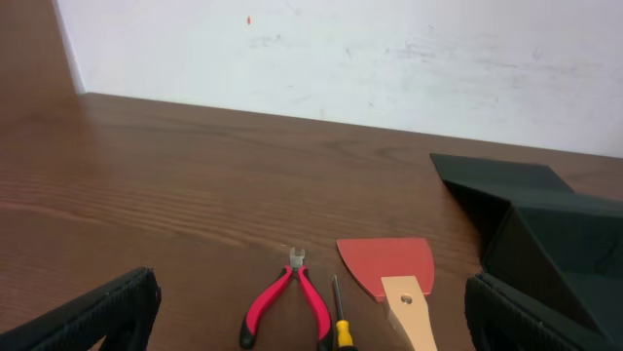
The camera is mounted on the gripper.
Input: Would you say the surface at <303, 120> or the surface at <124, 161> is farther from the camera?
Output: Between the surface at <124, 161> and the surface at <303, 120>, the one that lies farther from the camera is the surface at <303, 120>.
Input: Does the gap between the lens and the surface at <20, 162> exceed 100 centimetres?
Output: no
Input: The surface at <207, 335> or the surface at <450, 190>: which one is farther away from the camera?
Output: In this photo, of the surface at <207, 335> and the surface at <450, 190>, the more distant one is the surface at <450, 190>.
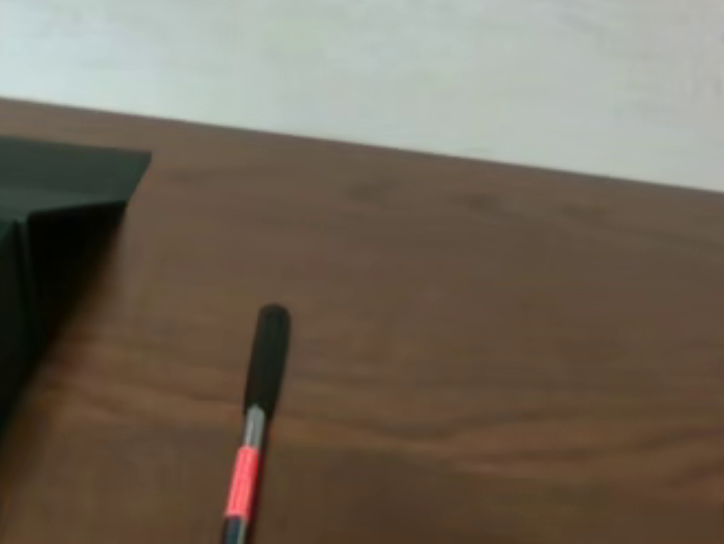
Input: Would you say the surface at <417, 144> or the surface at <575, 434> is farther from the camera?
Output: Between the surface at <575, 434> and the surface at <417, 144>, the one that lies farther from the camera is the surface at <417, 144>.
Input: Does the gap between the lens and the surface at <276, 309> exceed 70 centimetres?
Output: no
Input: The surface at <7, 399> or the surface at <64, 157>: which one is farther away from the camera?
Output: In this photo, of the surface at <7, 399> and the surface at <64, 157>, the more distant one is the surface at <64, 157>.
